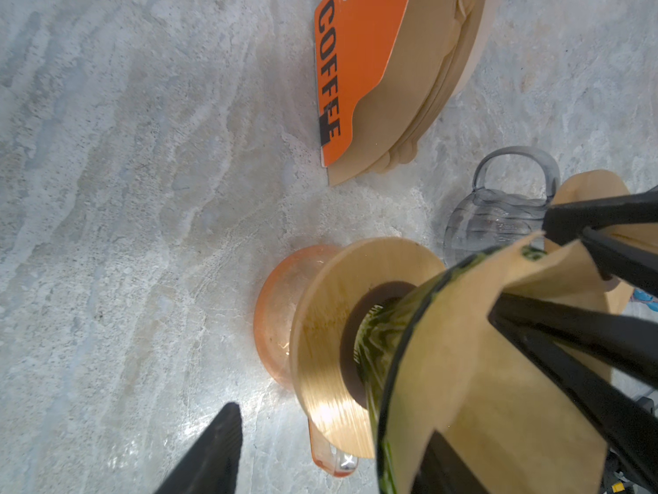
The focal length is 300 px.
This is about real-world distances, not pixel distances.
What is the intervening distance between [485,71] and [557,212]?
251 mm

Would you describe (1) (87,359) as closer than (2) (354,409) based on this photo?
No

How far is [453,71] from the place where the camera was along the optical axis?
0.196 metres

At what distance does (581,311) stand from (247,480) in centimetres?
23.1

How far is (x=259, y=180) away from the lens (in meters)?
0.218

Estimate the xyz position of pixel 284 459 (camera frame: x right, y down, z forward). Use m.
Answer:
(-0.034, 0.153, 0.226)

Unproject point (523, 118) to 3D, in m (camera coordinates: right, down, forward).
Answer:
(0.225, -0.139, 0.346)

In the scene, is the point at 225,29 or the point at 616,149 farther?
the point at 616,149

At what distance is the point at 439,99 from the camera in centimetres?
20.5

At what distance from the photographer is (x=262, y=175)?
219 millimetres

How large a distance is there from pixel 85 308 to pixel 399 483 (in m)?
0.196

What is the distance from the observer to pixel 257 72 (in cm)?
21.8

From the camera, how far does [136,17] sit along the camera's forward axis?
0.609 feet

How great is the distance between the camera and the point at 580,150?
39.5 centimetres

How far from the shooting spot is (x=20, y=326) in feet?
0.533

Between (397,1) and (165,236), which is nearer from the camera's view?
(397,1)

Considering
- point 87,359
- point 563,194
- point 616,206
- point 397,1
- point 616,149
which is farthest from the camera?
point 616,149

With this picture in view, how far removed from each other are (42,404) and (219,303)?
10.8 cm

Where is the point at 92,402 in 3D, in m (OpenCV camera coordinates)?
(-0.144, 0.089, 0.176)

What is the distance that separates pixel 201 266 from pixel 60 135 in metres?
0.106

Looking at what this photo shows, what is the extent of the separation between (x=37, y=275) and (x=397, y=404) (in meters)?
0.208

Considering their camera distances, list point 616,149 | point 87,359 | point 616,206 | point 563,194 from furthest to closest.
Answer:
point 616,149
point 563,194
point 87,359
point 616,206

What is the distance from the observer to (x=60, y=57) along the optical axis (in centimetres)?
17.0
